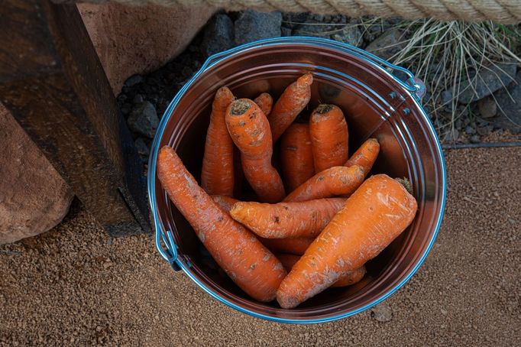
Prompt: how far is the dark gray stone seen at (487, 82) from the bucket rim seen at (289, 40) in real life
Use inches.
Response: 13.8 inches.

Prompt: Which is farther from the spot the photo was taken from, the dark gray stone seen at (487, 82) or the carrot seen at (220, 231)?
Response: The dark gray stone.

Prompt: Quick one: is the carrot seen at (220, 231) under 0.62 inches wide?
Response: No.

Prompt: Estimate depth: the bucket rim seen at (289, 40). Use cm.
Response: 67.4 centimeters.

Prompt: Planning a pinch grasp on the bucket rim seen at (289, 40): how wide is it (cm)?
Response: 29.1 centimeters.

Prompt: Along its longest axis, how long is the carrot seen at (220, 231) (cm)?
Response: 18.4 centimeters.

